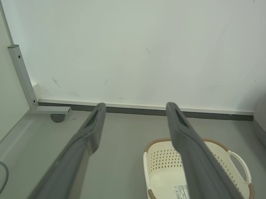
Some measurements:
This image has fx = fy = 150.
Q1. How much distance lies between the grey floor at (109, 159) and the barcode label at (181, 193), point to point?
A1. about 27.6 cm

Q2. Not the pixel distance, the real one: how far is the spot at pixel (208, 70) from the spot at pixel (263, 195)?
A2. about 51.2 cm

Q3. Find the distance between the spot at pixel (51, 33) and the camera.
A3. about 60.0 cm

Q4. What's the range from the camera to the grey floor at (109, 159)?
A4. about 59.6 cm

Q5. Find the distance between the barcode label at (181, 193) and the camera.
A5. about 51.1 cm

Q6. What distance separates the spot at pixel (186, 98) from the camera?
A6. about 78.2 cm

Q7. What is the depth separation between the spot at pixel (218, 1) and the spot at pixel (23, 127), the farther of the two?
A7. about 13.7 cm

